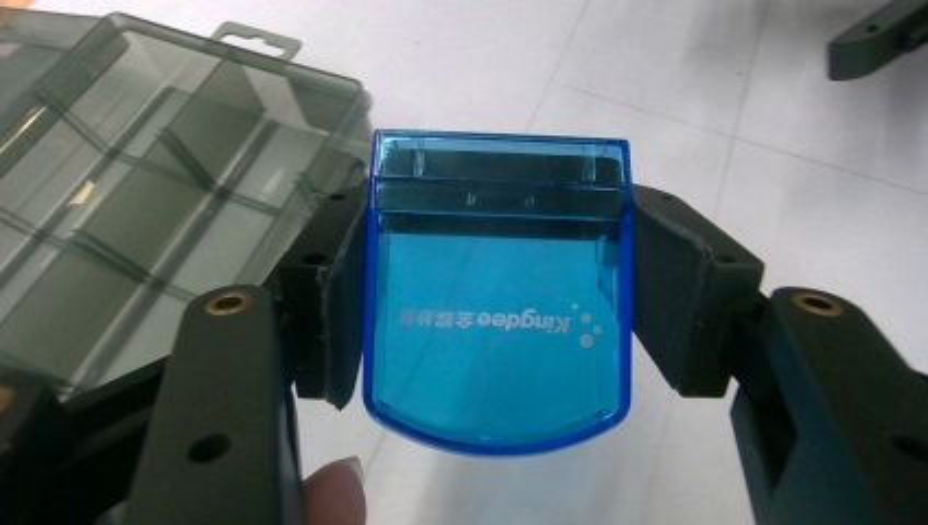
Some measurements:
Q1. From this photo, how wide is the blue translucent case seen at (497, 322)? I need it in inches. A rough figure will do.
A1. around 2 in

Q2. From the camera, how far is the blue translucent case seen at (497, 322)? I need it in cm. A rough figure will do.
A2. around 8 cm

